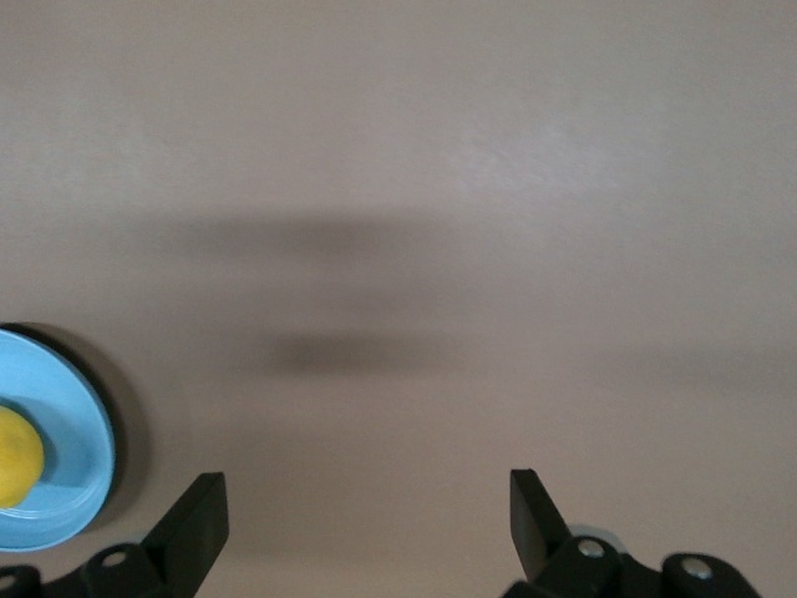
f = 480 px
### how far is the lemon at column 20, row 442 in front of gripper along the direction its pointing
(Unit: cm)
21.1 cm

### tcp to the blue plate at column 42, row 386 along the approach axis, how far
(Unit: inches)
9.1 in

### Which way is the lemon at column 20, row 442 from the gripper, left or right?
left

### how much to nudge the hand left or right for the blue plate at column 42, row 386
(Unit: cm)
28.5 cm left

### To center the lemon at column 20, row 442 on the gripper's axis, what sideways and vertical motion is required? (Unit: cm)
29.0 cm left; 7.8 cm down

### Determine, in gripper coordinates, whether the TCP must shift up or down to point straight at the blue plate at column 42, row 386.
down

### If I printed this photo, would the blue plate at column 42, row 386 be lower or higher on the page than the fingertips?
higher

